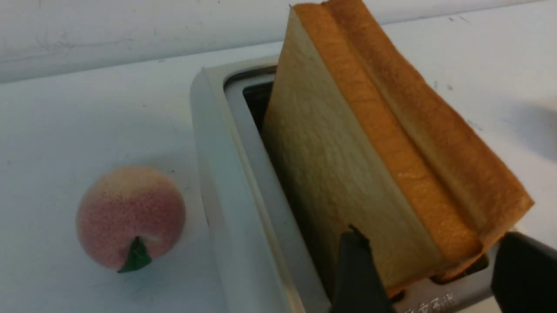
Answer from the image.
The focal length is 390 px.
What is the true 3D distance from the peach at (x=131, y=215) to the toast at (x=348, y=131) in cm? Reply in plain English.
The estimated distance from the toast at (x=348, y=131) to the peach at (x=131, y=215) is 19.4 cm.
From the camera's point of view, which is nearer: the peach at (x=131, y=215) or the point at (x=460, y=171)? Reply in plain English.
Comparing the peach at (x=131, y=215) with the point at (x=460, y=171), the nearer to the camera is the point at (x=460, y=171).
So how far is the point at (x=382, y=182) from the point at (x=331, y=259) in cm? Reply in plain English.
A straight line from the point at (x=382, y=182) to the point at (x=331, y=259) would be 5.1 cm long.
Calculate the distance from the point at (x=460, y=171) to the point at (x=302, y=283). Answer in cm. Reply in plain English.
The straight-line distance between the point at (x=460, y=171) and the point at (x=302, y=283) is 7.3 cm.
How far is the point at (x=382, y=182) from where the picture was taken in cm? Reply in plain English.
The camera depth at the point at (x=382, y=182) is 12.7 cm.
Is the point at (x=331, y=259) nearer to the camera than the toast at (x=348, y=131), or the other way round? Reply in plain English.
Looking at the toast at (x=348, y=131) and the point at (x=331, y=259), what sits nearer the lens is the toast at (x=348, y=131).
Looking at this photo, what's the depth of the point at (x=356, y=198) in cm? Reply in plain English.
Judging by eye, the point at (x=356, y=198) is 14.1 cm from the camera.
